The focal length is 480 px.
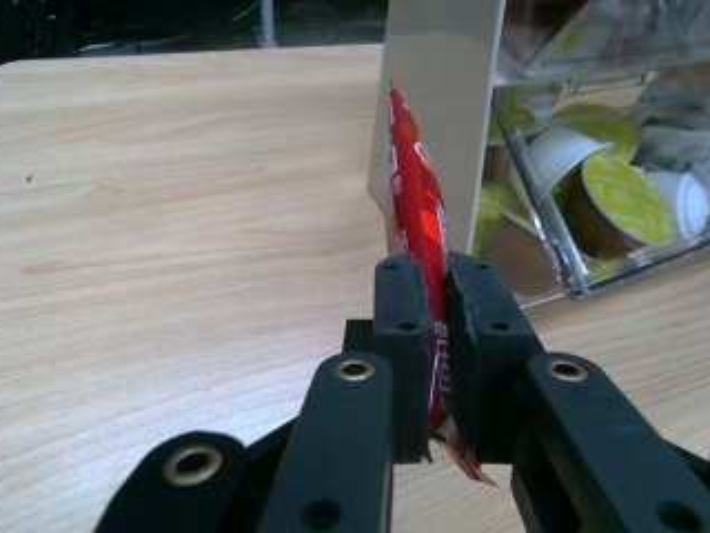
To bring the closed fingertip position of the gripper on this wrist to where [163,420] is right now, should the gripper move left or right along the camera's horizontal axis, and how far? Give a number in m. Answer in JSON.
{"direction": "left", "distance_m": 0.102}

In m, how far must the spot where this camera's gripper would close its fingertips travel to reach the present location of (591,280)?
0.100

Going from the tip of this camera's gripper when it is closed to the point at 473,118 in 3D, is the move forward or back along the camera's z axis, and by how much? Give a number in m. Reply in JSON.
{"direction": "forward", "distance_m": 0.092}

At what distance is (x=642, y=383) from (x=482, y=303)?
0.223 meters

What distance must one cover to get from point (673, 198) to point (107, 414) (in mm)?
283

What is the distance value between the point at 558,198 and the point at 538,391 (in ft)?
0.572

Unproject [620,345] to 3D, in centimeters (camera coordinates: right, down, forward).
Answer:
(15.2, 4.5, 26.7)

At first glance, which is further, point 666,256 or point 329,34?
point 329,34

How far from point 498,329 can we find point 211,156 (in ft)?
1.001

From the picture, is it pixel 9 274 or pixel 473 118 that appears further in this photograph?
pixel 9 274

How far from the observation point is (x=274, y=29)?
1859 mm

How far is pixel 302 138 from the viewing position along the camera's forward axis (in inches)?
14.40

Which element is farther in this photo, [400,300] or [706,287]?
[706,287]

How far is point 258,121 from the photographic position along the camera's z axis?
376 mm

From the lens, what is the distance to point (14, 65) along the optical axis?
1.284 feet

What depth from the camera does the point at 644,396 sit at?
0.247 metres

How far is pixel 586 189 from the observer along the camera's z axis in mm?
204

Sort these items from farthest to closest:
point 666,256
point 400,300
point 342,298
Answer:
point 342,298 > point 666,256 > point 400,300

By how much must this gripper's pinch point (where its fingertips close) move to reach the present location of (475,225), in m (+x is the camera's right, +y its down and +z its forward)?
(0.045, -0.028, 0.132)

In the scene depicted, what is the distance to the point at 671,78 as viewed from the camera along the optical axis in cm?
27.0

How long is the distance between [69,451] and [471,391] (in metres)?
0.197

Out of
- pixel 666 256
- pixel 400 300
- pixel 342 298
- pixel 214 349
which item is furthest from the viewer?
pixel 342 298

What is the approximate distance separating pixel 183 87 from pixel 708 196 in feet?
1.231

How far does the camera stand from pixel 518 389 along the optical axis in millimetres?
72

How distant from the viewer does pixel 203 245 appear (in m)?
0.287

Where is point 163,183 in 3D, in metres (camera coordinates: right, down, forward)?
(-0.124, -0.054, 0.319)

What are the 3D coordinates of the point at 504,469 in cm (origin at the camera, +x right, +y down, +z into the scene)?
(6.8, 9.2, 21.4)
